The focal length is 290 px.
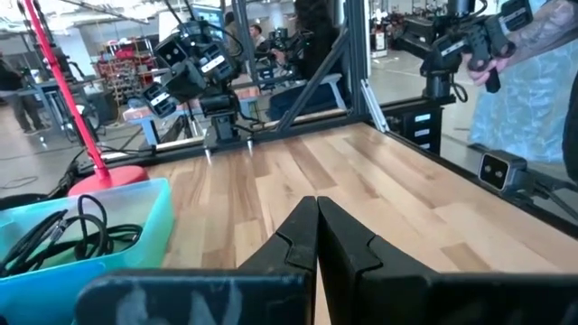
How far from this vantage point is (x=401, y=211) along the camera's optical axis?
403 millimetres

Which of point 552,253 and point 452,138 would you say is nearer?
point 552,253

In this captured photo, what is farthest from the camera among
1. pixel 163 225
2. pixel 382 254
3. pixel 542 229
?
pixel 163 225

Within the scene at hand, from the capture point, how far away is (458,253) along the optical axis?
318 mm

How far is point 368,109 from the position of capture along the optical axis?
0.77 metres

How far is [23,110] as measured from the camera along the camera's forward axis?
4.43 meters

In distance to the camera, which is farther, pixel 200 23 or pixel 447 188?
pixel 200 23

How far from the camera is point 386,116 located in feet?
2.79

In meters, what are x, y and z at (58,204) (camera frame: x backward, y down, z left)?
(-0.442, 0.060, 0.356)

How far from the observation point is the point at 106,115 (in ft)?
15.64

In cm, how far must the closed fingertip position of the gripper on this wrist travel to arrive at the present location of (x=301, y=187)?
40.6

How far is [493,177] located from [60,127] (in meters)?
5.88

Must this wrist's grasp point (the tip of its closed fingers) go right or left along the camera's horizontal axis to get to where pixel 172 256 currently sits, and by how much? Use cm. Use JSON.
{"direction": "left", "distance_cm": 16.7}

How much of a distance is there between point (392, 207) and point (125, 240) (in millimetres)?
394

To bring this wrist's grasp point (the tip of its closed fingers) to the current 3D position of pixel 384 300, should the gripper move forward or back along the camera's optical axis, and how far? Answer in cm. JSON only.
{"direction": "back", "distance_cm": 6.0}

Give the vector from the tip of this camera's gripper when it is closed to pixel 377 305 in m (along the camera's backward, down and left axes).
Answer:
(0.057, 0.006, -0.005)

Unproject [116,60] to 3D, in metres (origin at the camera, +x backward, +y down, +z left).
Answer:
(-4.622, -1.682, 2.792)

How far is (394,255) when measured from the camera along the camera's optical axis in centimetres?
6.5

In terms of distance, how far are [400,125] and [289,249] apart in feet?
2.86

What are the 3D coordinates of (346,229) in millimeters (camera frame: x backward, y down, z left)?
(-78, 17, -15)

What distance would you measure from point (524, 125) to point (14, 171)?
579.0 centimetres

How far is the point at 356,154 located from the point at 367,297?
0.57 m

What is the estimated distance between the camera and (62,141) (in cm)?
456.6

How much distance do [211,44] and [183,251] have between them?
35.4 cm

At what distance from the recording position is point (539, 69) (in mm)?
2376

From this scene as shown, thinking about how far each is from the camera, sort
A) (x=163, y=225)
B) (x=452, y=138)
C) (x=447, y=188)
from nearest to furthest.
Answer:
(x=163, y=225) < (x=447, y=188) < (x=452, y=138)

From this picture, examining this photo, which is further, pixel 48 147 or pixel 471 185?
pixel 48 147
